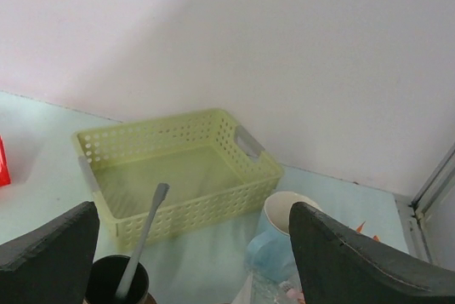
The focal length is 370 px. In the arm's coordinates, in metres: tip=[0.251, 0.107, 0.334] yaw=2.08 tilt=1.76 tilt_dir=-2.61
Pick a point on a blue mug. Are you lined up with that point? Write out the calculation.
Blue mug: pixel (269, 252)
Where the gripper would land, going straight down: below the picture
Error right in the picture ≈ 0.123 m
Error up in the picture ≈ 0.184 m
Picture right, in the arm's axes = (cos(yaw), sin(yaw)) = (cos(2.08), sin(2.08)) = (-0.487, 0.873)
Picture up, in the arm's axes = (-sin(yaw), cos(yaw)) = (-0.873, -0.487)
Move = error right × picture right + error up × picture up = 0.123 × (-0.487, 0.873) + 0.184 × (-0.873, -0.487) = (-0.221, 0.018) m
Goal = tip + move = (0.251, 0.107) + (-0.221, 0.018) = (0.030, 0.125) m
Length of the move = √((-0.221)² + 0.018²) = 0.222 m
Lined up (within 0.02 m)? 0.222 ≥ 0.02, so no
